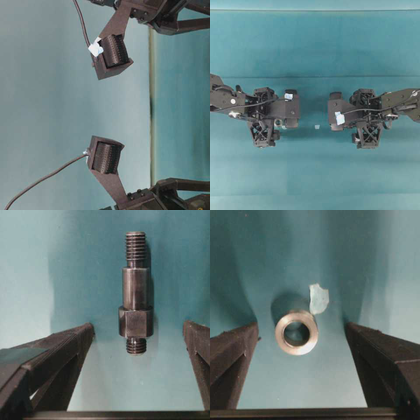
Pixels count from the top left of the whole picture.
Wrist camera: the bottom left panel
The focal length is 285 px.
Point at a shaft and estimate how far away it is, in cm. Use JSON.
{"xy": [136, 293], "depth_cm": 15.0}
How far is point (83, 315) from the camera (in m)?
0.165
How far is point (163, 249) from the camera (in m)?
0.155
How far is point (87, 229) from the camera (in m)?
0.150
